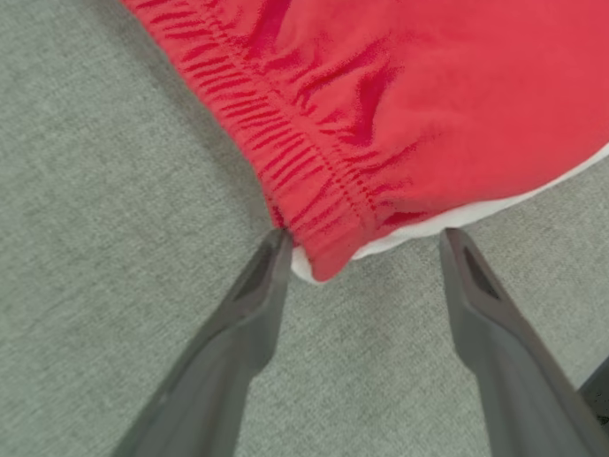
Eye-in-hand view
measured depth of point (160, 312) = 11.8 centimeters
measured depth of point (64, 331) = 11.6 centimeters
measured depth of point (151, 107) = 12.4 centimeters
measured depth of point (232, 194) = 12.3 centimeters
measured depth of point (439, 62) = 12.6 centimeters
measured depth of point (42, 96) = 12.1 centimeters
